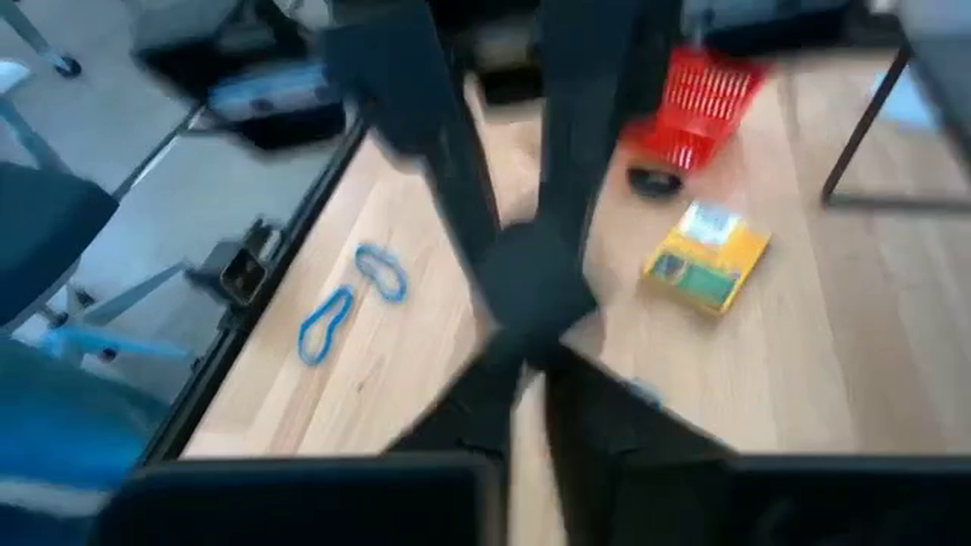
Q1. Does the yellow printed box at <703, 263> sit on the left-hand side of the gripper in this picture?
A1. nope

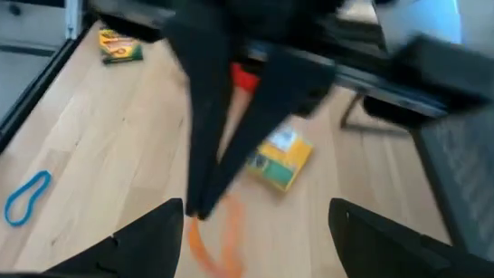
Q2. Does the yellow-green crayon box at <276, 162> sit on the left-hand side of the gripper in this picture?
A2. nope

